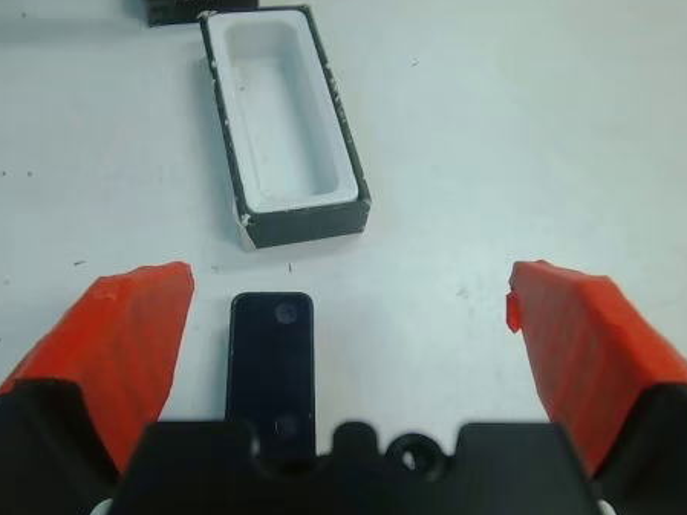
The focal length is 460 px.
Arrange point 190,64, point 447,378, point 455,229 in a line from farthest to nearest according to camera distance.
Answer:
1. point 190,64
2. point 455,229
3. point 447,378

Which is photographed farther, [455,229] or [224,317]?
[455,229]

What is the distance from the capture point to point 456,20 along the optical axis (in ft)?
0.816

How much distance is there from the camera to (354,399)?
0.497 feet

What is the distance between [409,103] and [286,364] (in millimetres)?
138

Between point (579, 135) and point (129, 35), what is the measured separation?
0.211m

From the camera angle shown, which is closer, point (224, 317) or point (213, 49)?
point (224, 317)

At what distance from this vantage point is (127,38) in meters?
0.220

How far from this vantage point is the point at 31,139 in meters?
0.188

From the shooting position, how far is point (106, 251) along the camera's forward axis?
0.553 feet

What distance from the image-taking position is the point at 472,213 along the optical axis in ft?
0.634

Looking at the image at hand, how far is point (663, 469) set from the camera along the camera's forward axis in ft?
0.223

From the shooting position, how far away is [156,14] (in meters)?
0.221

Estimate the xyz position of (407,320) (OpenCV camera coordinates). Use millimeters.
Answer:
(24, 23, 167)

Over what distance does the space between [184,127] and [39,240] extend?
72mm

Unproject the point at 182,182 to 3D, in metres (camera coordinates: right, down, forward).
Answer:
(-0.063, -0.029, 0.186)

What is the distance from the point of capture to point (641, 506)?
0.233ft

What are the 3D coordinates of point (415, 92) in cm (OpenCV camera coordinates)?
(3.3, -7.5, 22.2)

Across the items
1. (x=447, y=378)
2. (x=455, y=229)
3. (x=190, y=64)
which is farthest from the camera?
(x=190, y=64)

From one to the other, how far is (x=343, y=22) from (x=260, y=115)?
0.241ft

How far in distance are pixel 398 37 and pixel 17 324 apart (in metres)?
0.207

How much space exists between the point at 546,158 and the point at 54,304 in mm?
207

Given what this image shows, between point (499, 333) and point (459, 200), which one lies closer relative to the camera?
point (499, 333)
